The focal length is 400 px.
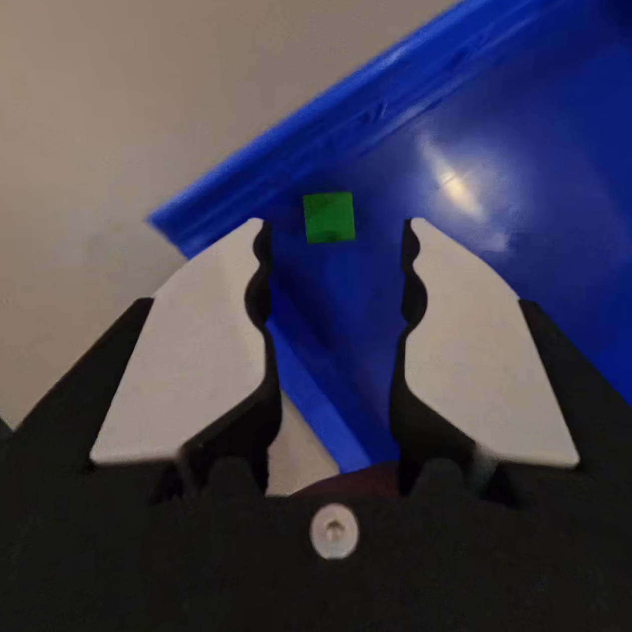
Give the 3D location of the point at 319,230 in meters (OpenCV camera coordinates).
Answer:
(0.003, -0.046, 0.202)

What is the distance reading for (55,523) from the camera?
0.060 m

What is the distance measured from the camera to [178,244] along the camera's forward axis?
16.5 cm

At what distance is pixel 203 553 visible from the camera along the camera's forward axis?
53 millimetres

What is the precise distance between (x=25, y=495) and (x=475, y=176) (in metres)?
0.232

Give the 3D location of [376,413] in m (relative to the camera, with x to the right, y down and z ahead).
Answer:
(0.038, 0.057, 0.258)

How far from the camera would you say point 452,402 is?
0.071 metres

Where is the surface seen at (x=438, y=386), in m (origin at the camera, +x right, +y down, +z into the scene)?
(0.022, 0.012, 0.073)

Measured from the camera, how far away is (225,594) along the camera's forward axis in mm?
50

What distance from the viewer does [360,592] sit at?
0.050m

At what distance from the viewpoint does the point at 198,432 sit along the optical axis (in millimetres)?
69

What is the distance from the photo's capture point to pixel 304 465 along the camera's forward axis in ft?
0.873

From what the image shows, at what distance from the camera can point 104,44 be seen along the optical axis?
8.02 inches
